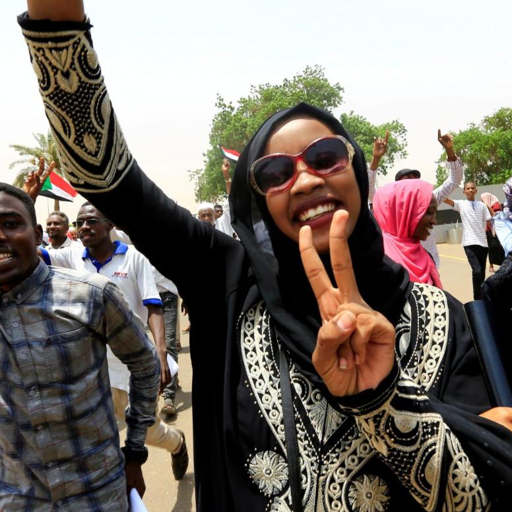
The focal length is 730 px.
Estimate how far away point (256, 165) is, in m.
1.010
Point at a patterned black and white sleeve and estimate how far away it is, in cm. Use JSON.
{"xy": [103, 143], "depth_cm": 91.5}
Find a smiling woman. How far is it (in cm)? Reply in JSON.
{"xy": [301, 321], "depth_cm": 96.0}
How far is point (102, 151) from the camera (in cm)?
91.3
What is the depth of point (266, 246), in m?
1.011
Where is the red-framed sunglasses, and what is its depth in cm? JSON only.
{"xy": [313, 159], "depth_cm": 99.9}
